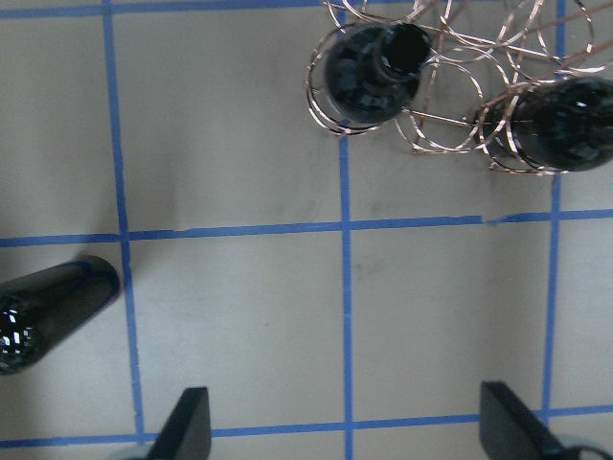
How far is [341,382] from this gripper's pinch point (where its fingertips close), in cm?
37.6

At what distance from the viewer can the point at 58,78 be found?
46.0 cm

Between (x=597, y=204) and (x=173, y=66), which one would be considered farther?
(x=597, y=204)

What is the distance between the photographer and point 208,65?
46.3 cm

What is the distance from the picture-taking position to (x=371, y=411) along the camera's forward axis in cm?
52.0

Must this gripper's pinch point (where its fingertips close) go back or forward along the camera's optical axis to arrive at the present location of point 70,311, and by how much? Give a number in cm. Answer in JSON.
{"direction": "forward", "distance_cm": 22.1}

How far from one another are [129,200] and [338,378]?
0.308m

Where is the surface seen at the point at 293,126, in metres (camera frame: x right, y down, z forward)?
(-0.020, -0.107, 0.474)

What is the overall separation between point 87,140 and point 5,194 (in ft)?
0.354

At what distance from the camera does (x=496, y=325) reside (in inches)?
20.17

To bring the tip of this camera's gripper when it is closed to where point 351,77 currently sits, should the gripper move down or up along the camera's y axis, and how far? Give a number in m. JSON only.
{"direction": "up", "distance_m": 0.161}

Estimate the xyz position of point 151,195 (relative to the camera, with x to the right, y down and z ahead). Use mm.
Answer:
(-173, -34, 479)

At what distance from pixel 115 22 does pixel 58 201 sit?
0.649 ft

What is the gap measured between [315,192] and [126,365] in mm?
291

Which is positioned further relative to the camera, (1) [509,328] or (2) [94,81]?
(1) [509,328]

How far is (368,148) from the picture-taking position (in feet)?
1.574

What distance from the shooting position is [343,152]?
18.89 inches

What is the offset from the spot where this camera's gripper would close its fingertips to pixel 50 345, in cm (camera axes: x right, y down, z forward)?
(-21.9, 3.4, 19.1)

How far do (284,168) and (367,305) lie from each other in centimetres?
18.0

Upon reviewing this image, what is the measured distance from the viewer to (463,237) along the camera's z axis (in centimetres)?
49.7

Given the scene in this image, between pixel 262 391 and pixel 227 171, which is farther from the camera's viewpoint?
pixel 262 391

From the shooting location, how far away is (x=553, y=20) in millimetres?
468

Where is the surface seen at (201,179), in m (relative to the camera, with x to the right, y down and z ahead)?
(-0.119, -0.051, 0.478)

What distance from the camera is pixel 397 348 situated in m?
0.512

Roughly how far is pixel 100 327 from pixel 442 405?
40.5 centimetres
